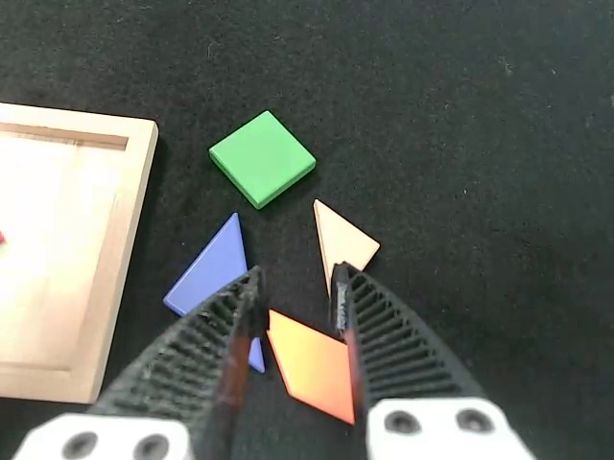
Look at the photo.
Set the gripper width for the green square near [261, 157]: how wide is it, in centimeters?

3.6 centimeters.

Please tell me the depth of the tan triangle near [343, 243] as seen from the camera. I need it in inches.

7.4 inches.

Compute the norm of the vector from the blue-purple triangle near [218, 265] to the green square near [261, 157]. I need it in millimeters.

54 millimeters.

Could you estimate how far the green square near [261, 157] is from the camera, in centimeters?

19.7 centimeters.

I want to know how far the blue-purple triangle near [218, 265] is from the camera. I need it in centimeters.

17.8 centimeters.

